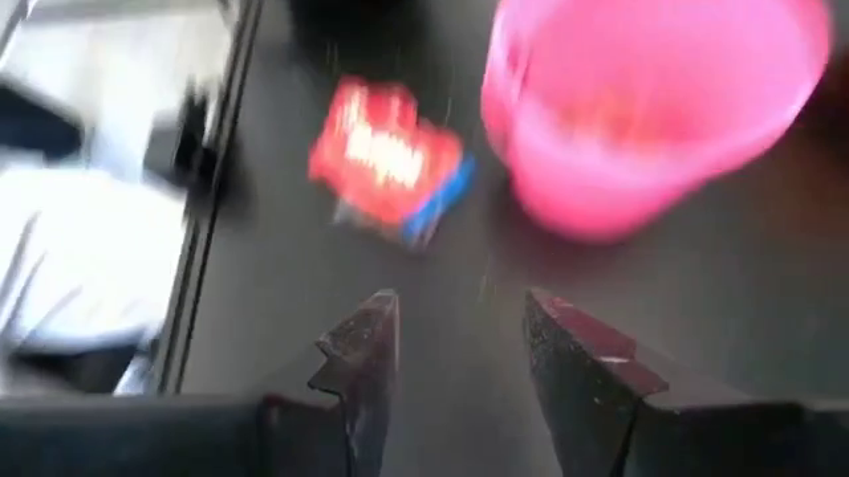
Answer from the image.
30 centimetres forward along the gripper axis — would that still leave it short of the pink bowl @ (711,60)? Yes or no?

No.

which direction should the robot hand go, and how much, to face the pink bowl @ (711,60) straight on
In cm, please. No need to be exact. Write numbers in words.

Fifteen centimetres right, six centimetres up.

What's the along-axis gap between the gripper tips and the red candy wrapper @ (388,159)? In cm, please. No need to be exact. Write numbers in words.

Twenty-one centimetres.

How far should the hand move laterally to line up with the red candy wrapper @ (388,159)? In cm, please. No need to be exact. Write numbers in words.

Four centimetres left.

